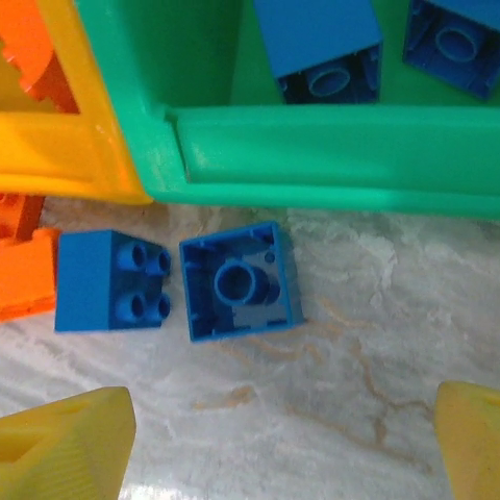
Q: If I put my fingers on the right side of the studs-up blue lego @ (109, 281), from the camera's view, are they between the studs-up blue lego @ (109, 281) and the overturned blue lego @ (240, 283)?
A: Yes
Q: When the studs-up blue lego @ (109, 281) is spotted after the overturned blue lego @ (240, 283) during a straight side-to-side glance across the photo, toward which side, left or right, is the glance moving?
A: Left
